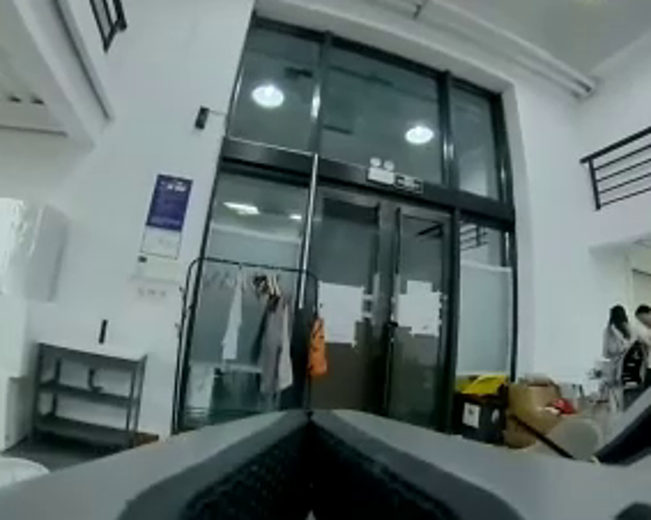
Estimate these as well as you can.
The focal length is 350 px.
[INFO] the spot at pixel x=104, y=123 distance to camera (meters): 2.5
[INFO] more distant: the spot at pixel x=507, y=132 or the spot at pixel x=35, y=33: spot at pixel x=507, y=132
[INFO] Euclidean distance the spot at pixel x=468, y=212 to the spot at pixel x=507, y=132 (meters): 1.4
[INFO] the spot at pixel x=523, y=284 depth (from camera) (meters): 3.7
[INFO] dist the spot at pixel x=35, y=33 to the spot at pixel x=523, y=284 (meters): 4.7
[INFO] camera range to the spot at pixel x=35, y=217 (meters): 1.9
